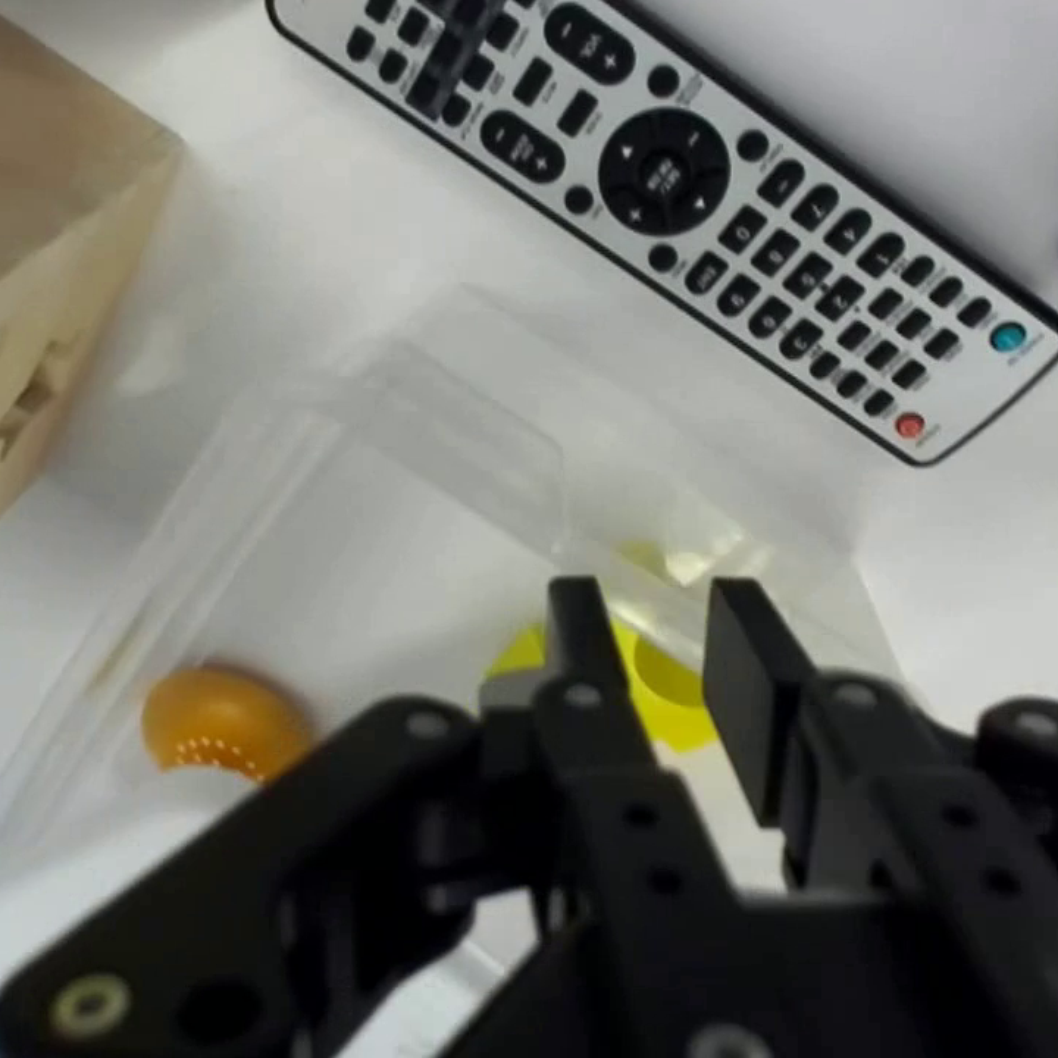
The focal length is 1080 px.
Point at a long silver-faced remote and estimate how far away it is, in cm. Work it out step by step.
Position in the image: (704, 243)
Edges: (610, 258), (726, 89)
Size in the image = sqrt((726 - 610)^2 + (258 - 89)^2) = 205 px
True size ≈ 4.6 cm
Distance = focal length * true size / size in the image = 1080 * 4.6 / 205 = 24.2 cm
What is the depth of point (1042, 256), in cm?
26.2
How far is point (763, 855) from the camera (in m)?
0.390
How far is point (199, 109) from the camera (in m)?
0.283
